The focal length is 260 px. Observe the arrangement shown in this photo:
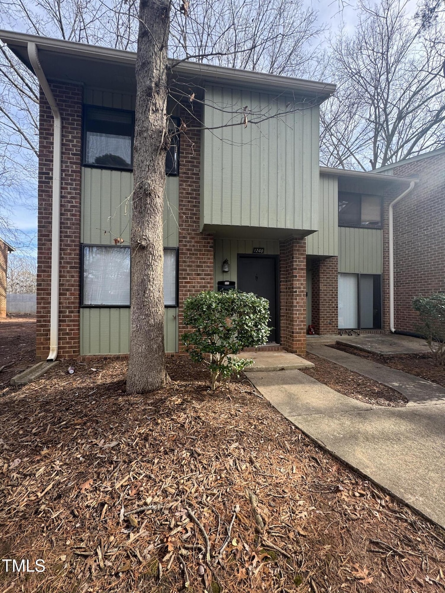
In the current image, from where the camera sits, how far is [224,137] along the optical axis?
5086 mm

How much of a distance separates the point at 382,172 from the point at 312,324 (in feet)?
21.3

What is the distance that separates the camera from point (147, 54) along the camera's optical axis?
328 cm

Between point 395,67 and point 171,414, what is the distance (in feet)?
56.0

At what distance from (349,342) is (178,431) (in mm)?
6293

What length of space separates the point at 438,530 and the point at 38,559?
240 centimetres

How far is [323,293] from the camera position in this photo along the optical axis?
8594 mm

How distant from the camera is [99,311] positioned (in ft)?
17.4

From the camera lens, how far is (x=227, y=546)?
1.52 metres

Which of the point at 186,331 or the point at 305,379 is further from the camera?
the point at 186,331

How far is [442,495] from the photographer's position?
190 cm

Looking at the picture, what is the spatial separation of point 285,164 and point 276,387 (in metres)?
4.35

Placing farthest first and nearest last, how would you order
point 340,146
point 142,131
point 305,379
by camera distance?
point 340,146 → point 305,379 → point 142,131

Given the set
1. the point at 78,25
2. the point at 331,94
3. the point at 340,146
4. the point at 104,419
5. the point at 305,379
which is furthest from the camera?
the point at 340,146

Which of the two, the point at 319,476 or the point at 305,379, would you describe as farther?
the point at 305,379

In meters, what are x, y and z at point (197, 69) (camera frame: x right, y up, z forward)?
(-0.46, 4.23, 4.82)

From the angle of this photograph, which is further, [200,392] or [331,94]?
[331,94]

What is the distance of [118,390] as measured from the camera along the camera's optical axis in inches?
131

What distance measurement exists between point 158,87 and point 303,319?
4.96 meters

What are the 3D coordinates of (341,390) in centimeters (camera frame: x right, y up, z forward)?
(182, -144, 396)

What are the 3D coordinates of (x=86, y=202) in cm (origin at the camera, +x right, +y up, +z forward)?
(-279, 193, 530)

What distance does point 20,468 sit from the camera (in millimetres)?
2070

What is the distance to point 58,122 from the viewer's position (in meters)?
5.09
